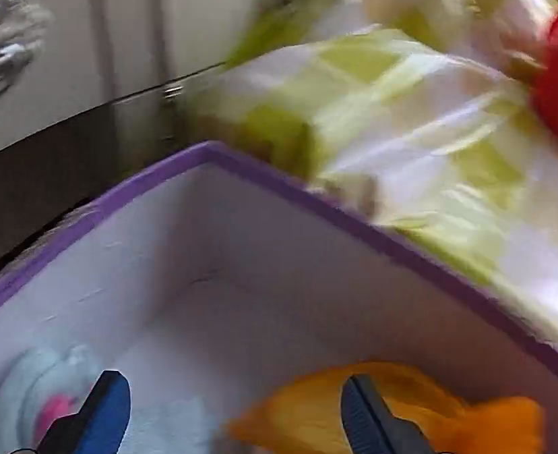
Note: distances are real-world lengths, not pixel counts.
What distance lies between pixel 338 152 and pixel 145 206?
9.9cm

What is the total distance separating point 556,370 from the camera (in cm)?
15.8

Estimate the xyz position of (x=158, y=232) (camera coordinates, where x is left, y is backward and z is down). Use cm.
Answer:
(6.3, -21.2, 0.2)

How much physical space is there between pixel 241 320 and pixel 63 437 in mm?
192

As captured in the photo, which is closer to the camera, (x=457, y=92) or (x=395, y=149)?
(x=395, y=149)

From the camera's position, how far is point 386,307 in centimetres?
20.2

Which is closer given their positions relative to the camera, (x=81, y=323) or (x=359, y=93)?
(x=81, y=323)

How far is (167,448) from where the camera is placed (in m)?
0.191

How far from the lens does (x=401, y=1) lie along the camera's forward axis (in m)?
0.302

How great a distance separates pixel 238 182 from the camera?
209 millimetres

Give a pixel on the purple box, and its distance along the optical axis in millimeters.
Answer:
(79, 222), 169 millimeters

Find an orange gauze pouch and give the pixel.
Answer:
(429, 411)

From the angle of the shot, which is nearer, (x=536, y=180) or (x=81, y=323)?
(x=81, y=323)

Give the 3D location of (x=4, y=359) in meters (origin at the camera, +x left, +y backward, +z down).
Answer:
(0.124, -0.152, 0.059)

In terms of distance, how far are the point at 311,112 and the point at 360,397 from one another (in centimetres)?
14.9

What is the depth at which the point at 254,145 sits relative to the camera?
20.9 centimetres

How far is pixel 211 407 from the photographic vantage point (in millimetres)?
221

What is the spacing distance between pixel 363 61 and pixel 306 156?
0.089m

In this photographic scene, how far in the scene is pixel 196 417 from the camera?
0.206 m
